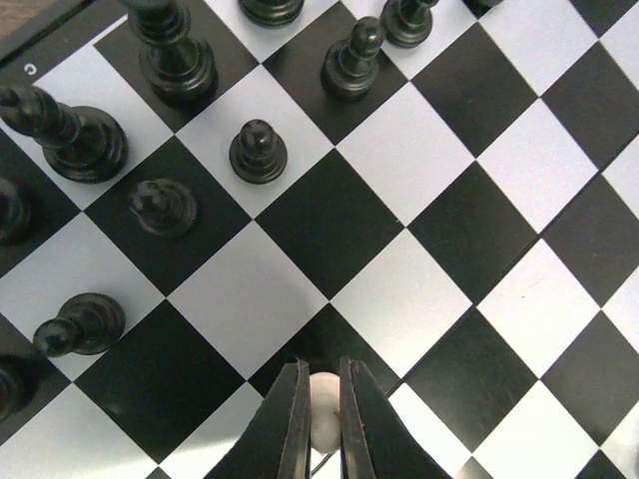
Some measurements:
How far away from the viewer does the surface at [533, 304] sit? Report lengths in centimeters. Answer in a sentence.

The surface at [533, 304] sits 12.1 cm from the camera.

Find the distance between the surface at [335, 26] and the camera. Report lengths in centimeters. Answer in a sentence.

The z-distance from the camera to the surface at [335, 26] is 11.3 cm.

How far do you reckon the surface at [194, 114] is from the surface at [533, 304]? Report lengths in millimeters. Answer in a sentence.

The surface at [533, 304] lies at a distance from the surface at [194, 114] of about 115 mm.

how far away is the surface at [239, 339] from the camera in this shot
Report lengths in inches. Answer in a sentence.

The surface at [239, 339] appears at a camera distance of 4.2 in.

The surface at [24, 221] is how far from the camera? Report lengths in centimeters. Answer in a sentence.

The surface at [24, 221] has a depth from the camera of 9.6 cm.

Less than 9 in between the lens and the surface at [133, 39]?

Yes.

